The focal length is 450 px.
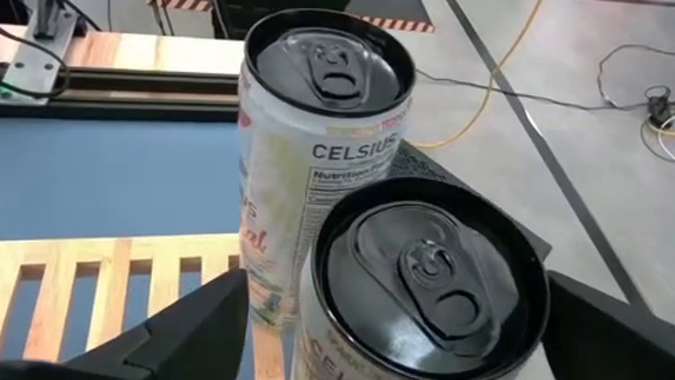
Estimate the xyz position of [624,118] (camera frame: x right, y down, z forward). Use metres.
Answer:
(1.489, -0.372, 2.252)

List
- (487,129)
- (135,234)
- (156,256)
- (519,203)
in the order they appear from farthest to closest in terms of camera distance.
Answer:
(487,129) → (519,203) → (135,234) → (156,256)

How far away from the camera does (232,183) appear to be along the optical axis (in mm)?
503

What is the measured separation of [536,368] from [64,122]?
1347mm

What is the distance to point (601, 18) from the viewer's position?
115.69 inches

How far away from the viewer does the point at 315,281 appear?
94mm

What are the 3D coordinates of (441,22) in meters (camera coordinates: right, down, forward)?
(0.593, -0.951, 2.563)

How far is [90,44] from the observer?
618 millimetres

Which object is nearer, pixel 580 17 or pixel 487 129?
pixel 487 129

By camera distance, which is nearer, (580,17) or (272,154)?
(272,154)

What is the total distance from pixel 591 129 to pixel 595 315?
2.412 m

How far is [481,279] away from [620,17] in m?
3.684

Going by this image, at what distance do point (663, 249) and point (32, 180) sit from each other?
2057 mm

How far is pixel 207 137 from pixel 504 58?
7.578 ft

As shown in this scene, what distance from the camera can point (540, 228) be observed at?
167.7 centimetres

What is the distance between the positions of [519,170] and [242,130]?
6.264 feet

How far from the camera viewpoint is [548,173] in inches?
74.49

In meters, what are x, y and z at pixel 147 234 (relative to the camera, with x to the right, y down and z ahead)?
(-0.187, 0.044, 0.442)

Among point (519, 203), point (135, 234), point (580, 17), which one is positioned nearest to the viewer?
point (135, 234)

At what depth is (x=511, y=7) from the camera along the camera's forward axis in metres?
2.828

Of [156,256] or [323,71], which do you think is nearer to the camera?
[323,71]

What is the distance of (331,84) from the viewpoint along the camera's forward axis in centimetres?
13.6

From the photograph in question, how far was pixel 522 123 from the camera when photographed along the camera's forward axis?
208.2 cm
